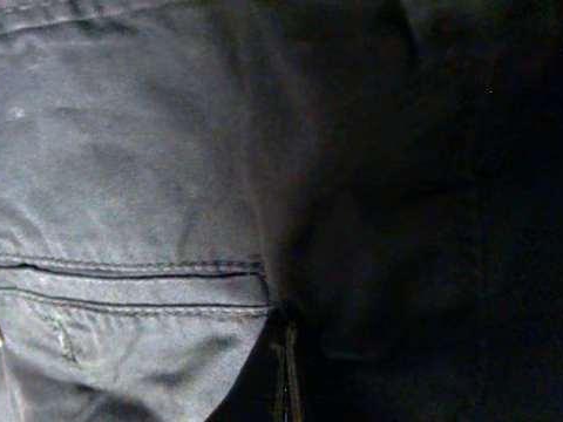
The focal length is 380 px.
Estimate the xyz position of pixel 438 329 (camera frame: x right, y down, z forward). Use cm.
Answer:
(4.0, 3.1, 9.7)

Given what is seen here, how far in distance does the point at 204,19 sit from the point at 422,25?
49mm

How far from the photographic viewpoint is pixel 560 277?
90 mm

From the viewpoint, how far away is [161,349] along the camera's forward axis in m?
0.120

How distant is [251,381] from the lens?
6.3 cm

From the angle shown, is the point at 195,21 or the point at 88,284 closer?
the point at 195,21

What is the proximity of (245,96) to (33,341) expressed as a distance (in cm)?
11.8

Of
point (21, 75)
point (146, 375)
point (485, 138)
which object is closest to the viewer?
point (485, 138)

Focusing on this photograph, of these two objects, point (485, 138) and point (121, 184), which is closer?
point (485, 138)

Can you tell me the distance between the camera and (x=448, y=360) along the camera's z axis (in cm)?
9.9

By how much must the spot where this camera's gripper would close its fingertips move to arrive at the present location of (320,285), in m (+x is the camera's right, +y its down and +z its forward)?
(0.010, -0.015, 0.005)

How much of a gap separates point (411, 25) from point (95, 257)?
0.346 feet

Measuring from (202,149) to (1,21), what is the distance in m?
0.064

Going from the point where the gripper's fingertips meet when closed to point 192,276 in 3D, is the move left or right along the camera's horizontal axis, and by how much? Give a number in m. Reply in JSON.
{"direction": "left", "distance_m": 0.025}

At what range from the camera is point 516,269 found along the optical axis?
0.092 m

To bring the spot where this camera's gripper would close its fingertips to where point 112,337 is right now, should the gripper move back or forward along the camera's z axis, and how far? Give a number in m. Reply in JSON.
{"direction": "forward", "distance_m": 0.029}

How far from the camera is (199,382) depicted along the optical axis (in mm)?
120

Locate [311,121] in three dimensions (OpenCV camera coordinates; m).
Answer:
(0.007, -0.021, 0.089)

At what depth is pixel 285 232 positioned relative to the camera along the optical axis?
0.325 ft

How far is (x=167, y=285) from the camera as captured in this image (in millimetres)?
110

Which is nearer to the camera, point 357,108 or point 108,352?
point 357,108

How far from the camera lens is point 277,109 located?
9.2cm

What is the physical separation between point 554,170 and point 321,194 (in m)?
0.052

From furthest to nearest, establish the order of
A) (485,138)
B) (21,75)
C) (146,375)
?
(146,375), (21,75), (485,138)

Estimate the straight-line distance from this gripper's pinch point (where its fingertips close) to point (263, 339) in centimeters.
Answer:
1.7

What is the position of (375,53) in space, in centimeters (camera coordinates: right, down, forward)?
(2.0, -3.4, 8.2)

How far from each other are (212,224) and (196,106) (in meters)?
0.031
